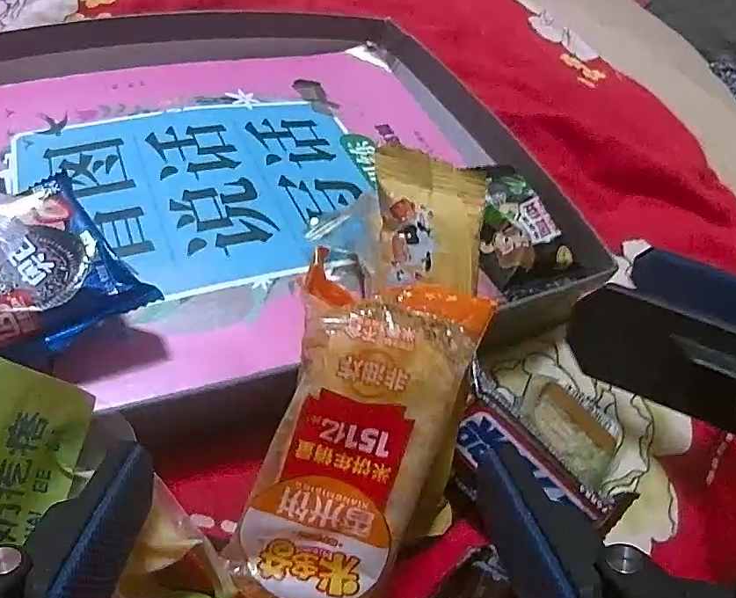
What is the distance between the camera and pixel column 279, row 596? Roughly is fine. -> Roughly 5 inches
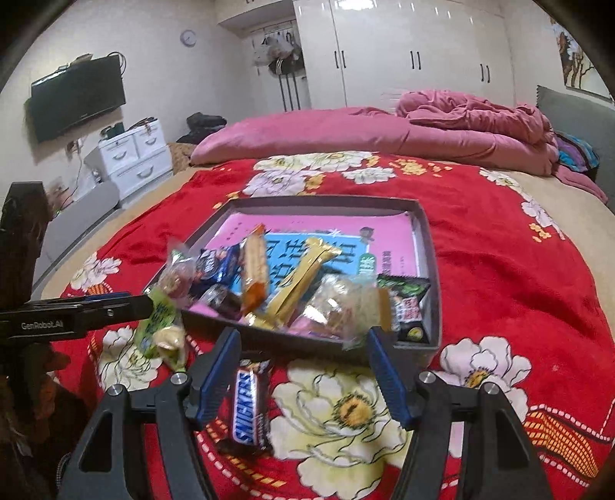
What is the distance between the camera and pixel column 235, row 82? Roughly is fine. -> Roughly 89 inches
